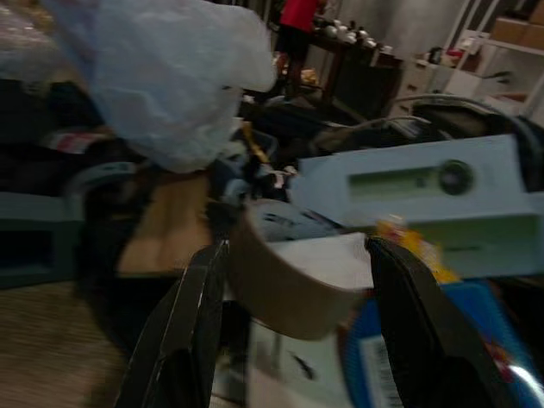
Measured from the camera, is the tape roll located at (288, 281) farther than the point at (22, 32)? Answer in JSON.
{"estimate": false}

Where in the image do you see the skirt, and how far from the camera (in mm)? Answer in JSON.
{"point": null, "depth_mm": null}

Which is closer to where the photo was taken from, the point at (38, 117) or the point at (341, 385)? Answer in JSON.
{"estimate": "point at (341, 385)"}

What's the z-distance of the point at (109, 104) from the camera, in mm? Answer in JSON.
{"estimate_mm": 224}

